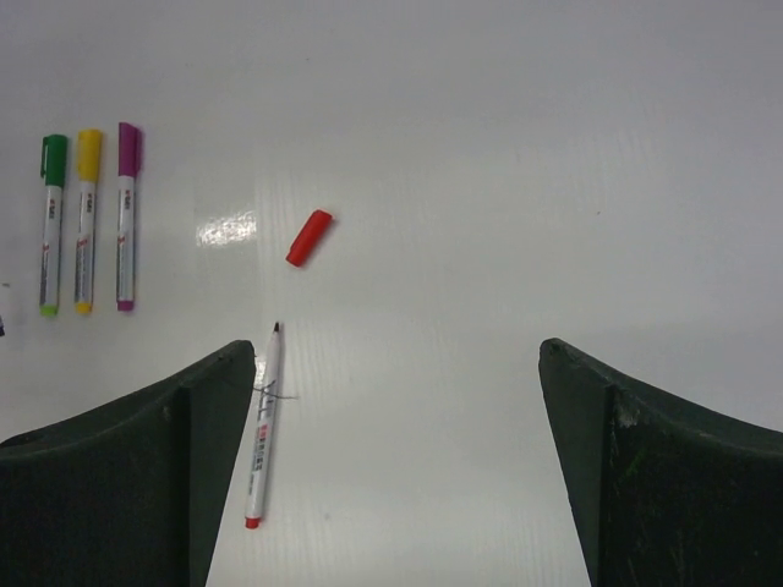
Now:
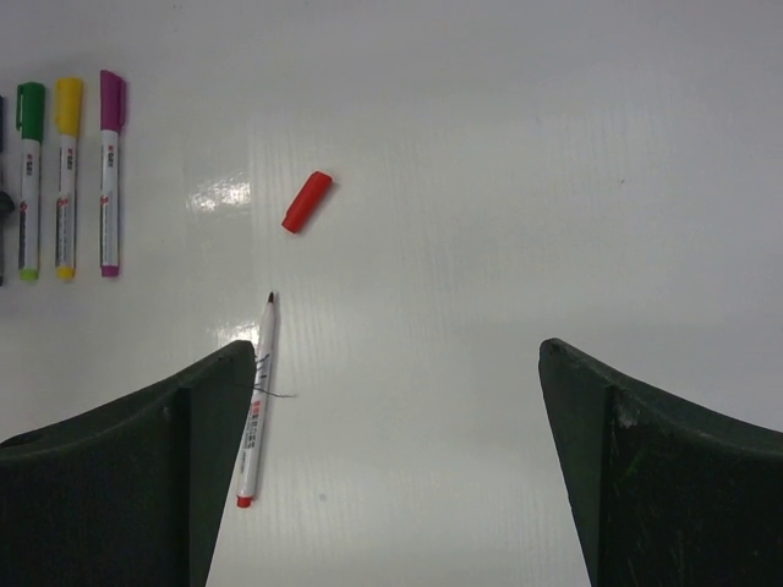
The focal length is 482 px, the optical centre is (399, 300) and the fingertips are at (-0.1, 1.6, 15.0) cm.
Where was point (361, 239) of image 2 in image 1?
[360, 270]
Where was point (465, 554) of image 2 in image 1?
[464, 568]
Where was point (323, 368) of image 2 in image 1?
[326, 392]
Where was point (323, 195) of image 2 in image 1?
[324, 231]
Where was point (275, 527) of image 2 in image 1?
[282, 547]
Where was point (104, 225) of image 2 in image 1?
[121, 263]
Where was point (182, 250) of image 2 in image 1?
[193, 284]
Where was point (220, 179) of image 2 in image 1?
[229, 218]
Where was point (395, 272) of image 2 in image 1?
[393, 300]
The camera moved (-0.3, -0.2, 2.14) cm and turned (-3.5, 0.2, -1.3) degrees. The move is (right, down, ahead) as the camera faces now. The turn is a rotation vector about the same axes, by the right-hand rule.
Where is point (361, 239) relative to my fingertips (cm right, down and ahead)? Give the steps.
Same point in image 1: (360, 270)
Lens distortion: small
Corrected for the turn = (360, 270) rotated by (3.5, -0.2, 1.3) degrees = (359, 239)
Shift in x = 359 − 361 = -2 px, too small to triangulate
Depth ≈ 29.5 cm
Right of the camera = (x − centre x) × depth / focal length = (361 − 399) × 29.5 / 482 = -2.3 cm
Down from the camera = (y − centre y) × depth / focal length = (239 − 300) × 29.5 / 482 = -3.7 cm
From the fingertips = (right, down, depth) − fingertips = (-2.3, -3.7, 29.5) − (-0.1, 1.6, 15.0) = (-2.2, -5.3, 14.5) cm
Between the fingers? no
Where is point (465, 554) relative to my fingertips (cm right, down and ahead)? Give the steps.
Same point in image 1: (464, 568)
Lens distortion: small
Corrected for the turn = (464, 568) rotated by (3.5, -0.2, 1.3) degrees = (455, 532)
Shift in y = 532 − 554 = -22 px
Pixels from centre = 532 − 300 = 232 px
Depth = (focal length × move down − pixels from centre × move ahead) / shift = (482 × (-0.2) − 232 × 2.14) / (-22) = (-96.4 − 496.48) / (-22) = -592.88 / (-22) = 26.9 cm
Right of the camera ≈ 3.7 cm
Down from the camera ≈ 14.4 cm
From the fingertips = (right, down, depth) − fingertips = (3.7, 14.4, 26.9) − (-0.1, 1.6, 15.0) = (3.8, 12.8, 11.9) cm
Between the fingers? no
